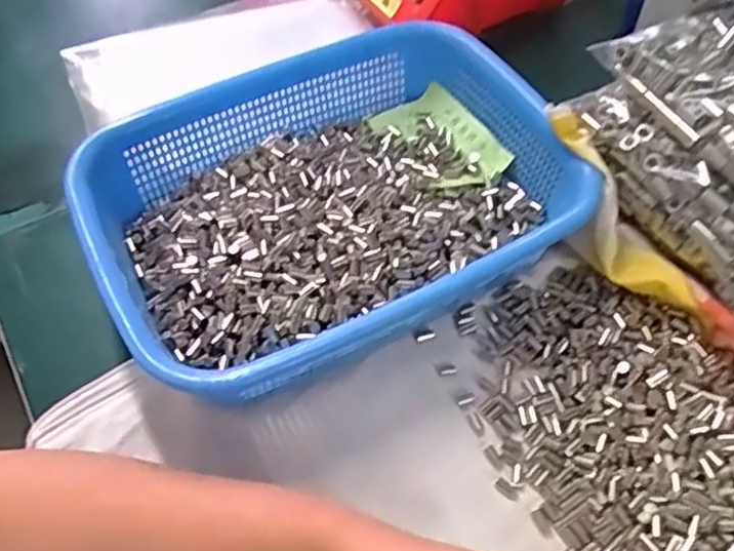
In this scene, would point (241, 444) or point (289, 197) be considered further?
point (289, 197)

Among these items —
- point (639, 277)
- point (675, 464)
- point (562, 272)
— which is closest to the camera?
point (675, 464)

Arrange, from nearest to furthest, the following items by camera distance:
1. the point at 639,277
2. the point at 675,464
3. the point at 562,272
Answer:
the point at 675,464 < the point at 639,277 < the point at 562,272

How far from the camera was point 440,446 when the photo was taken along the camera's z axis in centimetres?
37.9

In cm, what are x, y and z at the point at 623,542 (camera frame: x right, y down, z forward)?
(13.0, 13.5, 34.9)

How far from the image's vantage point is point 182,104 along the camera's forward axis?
0.44 metres

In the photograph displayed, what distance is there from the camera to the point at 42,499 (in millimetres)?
300

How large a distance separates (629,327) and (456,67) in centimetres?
21.6

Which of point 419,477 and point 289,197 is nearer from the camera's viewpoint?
point 419,477

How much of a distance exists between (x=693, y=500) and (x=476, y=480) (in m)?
0.11

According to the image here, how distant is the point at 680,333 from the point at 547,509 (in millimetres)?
130

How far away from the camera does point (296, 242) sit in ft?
1.34

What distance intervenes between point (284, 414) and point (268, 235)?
0.351 feet

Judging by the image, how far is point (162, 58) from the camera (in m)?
0.54

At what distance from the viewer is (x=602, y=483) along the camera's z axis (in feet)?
1.20

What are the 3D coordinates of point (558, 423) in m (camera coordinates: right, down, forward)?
(0.107, 0.083, 0.386)

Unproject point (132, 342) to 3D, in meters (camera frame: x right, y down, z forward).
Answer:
(-0.113, 0.032, 0.329)

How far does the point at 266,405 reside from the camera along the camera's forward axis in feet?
1.28

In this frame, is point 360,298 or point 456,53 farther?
point 456,53

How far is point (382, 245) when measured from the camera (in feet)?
1.35

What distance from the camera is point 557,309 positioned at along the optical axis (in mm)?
423

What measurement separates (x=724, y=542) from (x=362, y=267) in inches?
9.22

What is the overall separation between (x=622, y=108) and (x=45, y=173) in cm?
41.1
